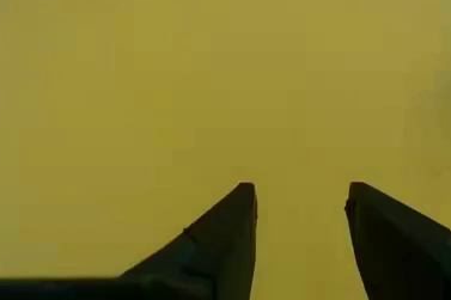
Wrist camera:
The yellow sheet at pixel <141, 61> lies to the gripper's left.
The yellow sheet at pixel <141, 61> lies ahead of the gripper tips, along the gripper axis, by 8.1cm.
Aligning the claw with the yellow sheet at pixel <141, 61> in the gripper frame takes 6.9cm left and 2.7cm up.
